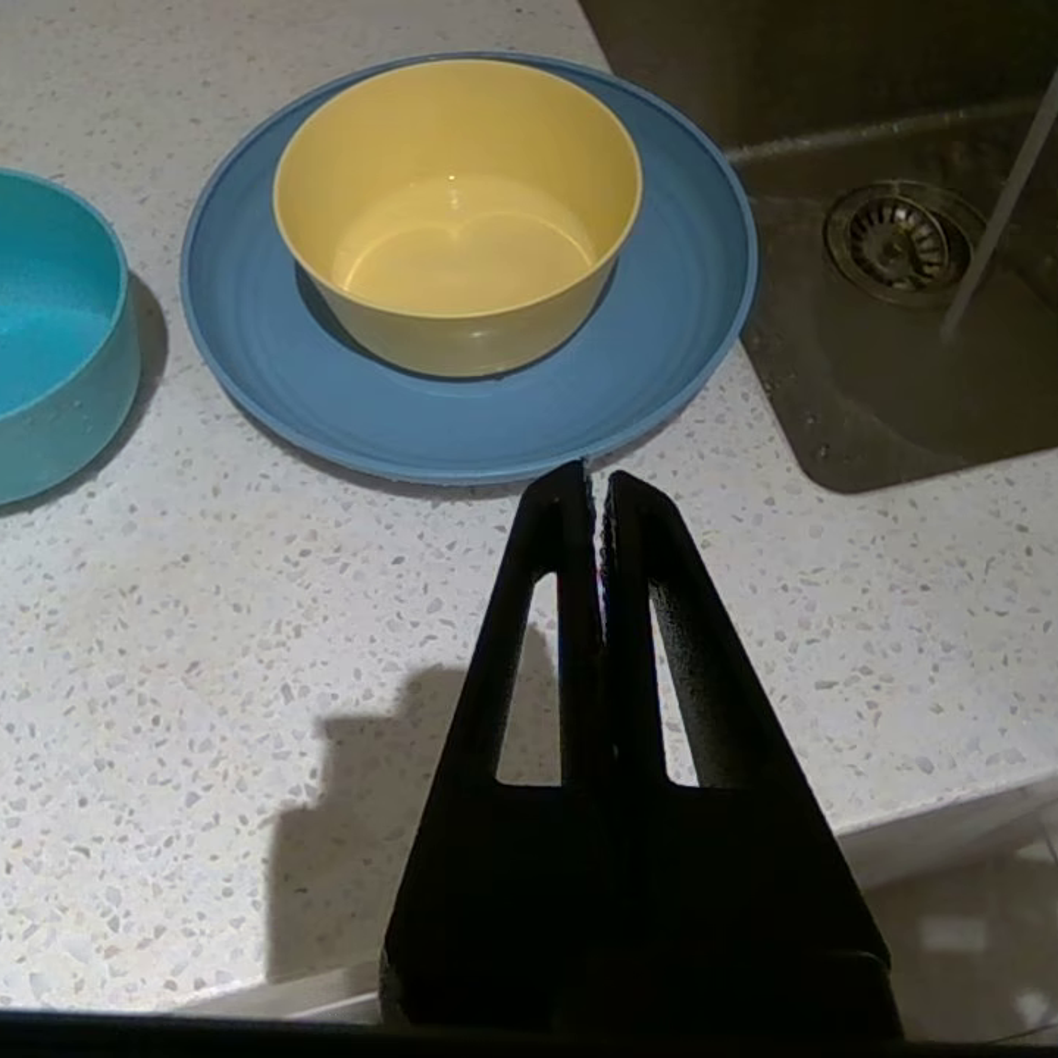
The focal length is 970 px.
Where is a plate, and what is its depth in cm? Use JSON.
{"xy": [410, 428], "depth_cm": 33.6}
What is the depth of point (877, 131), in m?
0.705
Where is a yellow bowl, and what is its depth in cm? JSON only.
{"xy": [456, 200], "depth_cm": 38.1}
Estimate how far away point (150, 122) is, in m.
0.422
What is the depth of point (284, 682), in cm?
29.8
